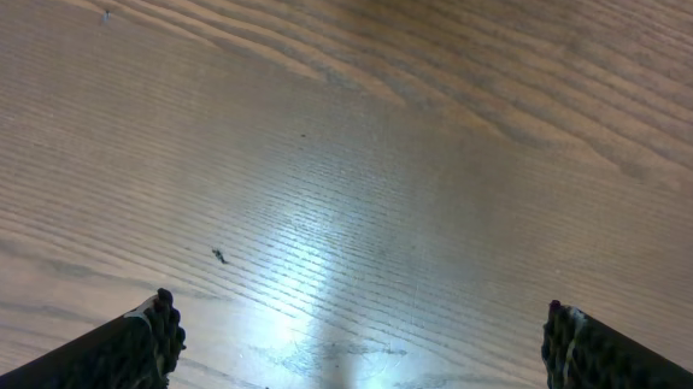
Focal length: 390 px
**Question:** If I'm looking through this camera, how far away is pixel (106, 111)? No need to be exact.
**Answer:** About 11 inches.

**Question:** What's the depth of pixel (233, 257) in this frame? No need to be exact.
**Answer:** About 12 inches.

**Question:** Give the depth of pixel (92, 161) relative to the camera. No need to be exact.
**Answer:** About 12 inches.

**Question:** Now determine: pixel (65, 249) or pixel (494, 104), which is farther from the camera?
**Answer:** Pixel (65, 249).

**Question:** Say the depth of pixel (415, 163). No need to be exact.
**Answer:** About 11 inches.

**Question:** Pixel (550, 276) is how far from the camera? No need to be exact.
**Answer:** About 11 inches.

